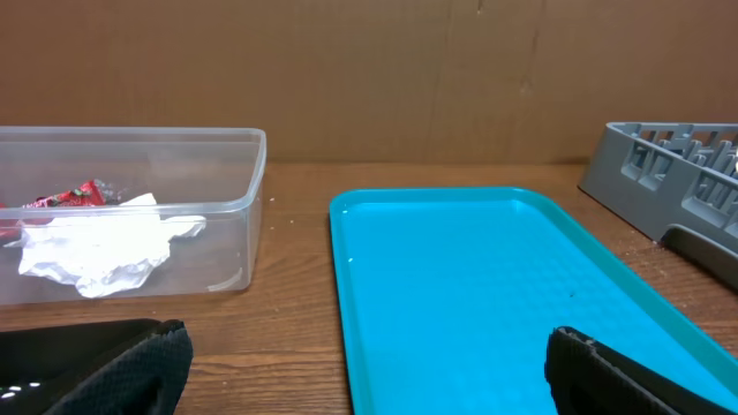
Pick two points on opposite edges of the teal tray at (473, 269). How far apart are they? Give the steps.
Real size ≈ 30.8 cm
Edge pixels: (339, 301), (667, 301)
Apparent size = 667 − 339 = 328 px
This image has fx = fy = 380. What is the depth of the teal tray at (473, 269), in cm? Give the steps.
Depth = focal length × real size / apparent size = 380 × 30.8 / 328 = 35.7 cm
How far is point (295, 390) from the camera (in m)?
0.262
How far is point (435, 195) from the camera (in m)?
0.517
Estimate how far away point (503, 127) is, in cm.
62.8
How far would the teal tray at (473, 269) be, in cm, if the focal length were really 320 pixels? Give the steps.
Depth = focal length × real size / apparent size = 320 × 30.8 / 328 = 30.0 cm
